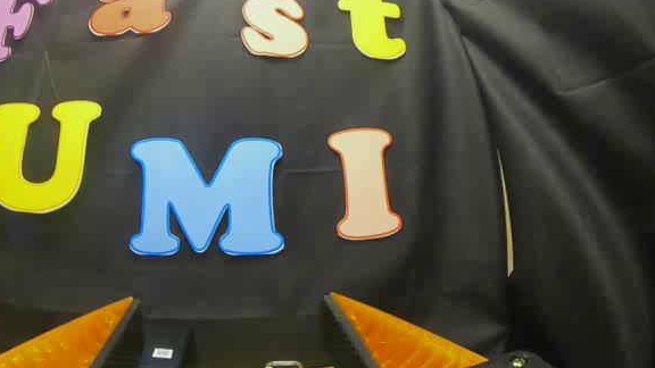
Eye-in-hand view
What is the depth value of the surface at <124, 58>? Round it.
75 centimetres

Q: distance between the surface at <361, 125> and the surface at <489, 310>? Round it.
65 centimetres

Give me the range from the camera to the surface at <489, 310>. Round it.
86 centimetres

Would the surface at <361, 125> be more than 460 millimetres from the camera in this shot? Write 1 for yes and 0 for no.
1

